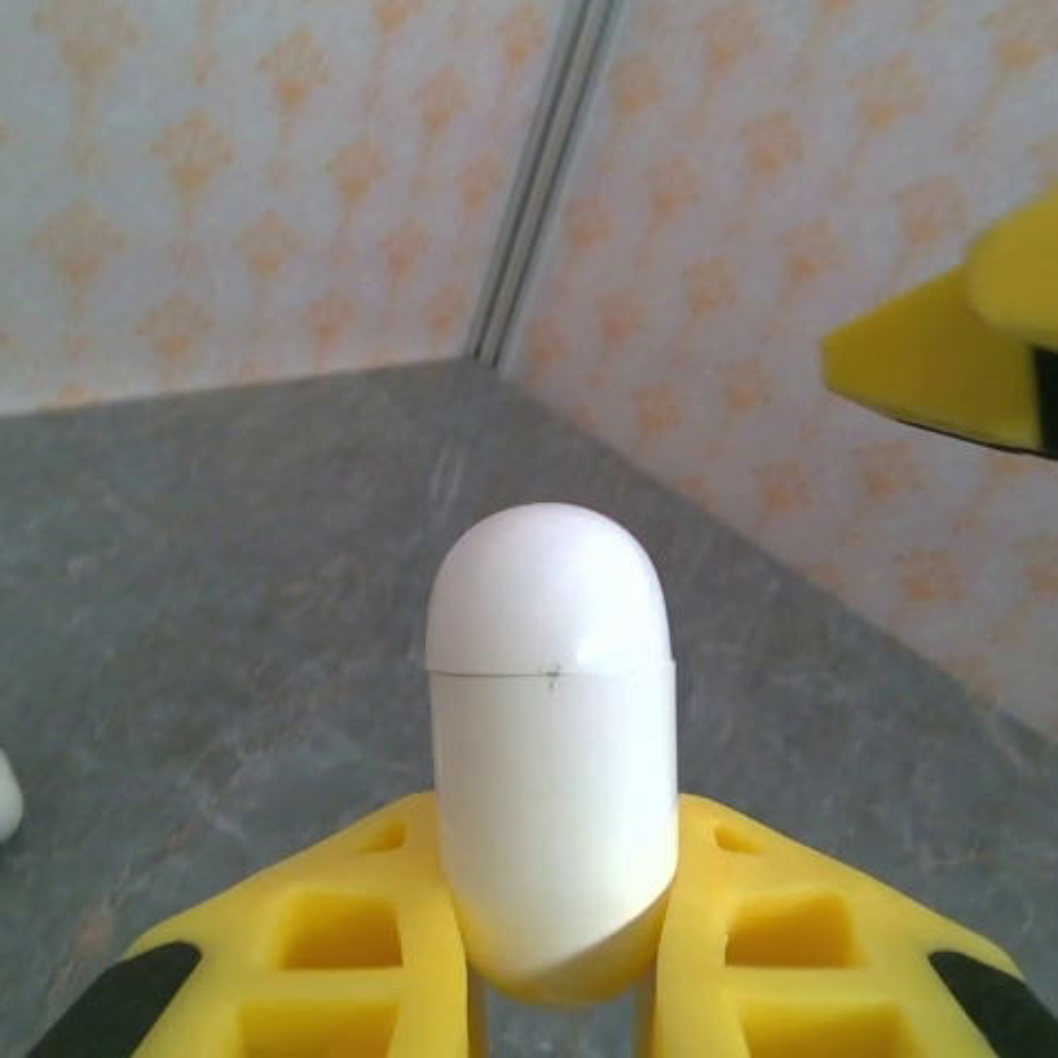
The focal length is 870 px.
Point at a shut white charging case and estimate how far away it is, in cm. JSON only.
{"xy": [549, 728], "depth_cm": 6.6}
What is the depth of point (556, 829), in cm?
6.6
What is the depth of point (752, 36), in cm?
68.7
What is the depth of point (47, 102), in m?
0.489
